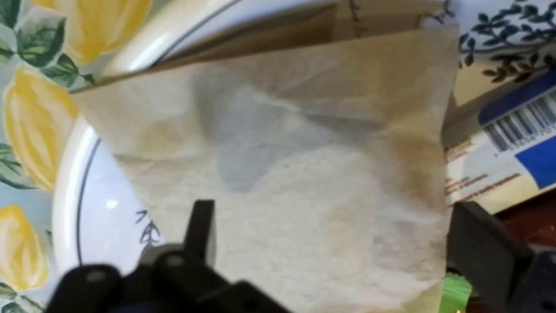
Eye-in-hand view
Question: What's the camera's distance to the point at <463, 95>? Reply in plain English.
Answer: The image puts the point at <463, 95> at a depth of 178 mm.

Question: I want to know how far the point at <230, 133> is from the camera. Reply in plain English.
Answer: The image puts the point at <230, 133> at a depth of 159 mm.

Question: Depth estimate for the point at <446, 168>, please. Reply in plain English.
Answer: From the lens, the point at <446, 168> is about 177 mm away.

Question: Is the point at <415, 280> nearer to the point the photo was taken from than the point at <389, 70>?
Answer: Nope

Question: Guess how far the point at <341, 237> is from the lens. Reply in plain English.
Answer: Relative to the camera, the point at <341, 237> sits at a depth of 186 mm.

